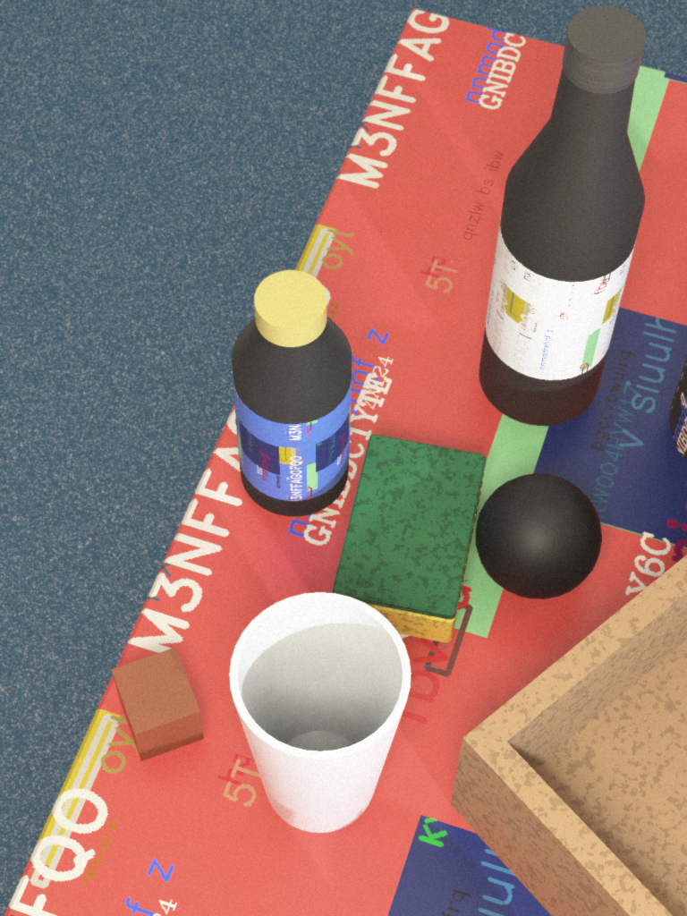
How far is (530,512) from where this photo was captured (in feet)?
2.41

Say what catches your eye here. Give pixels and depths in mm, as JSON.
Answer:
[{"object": "bottle", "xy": [292, 398], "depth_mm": 713}, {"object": "ball", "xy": [538, 536], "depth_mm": 730}]

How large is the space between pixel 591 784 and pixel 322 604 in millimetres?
160

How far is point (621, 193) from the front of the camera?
696 mm

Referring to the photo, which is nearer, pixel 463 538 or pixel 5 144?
pixel 463 538

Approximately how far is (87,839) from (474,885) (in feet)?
0.54

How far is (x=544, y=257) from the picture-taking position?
0.72 metres

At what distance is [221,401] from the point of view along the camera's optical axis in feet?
5.45

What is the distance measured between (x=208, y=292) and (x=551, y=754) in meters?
1.07

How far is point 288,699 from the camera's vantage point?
0.70 metres

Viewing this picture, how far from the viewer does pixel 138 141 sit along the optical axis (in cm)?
183.8

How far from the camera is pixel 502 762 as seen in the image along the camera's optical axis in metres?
0.65

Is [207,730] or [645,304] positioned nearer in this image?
[207,730]

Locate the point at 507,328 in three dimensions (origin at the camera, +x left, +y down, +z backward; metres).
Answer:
(-0.075, -0.059, -0.773)

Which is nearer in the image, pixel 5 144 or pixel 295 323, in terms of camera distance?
pixel 295 323

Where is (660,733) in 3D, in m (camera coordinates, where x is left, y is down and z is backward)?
(-0.139, 0.120, -0.737)

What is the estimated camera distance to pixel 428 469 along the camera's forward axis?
77.4 cm

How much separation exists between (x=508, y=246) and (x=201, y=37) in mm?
1273
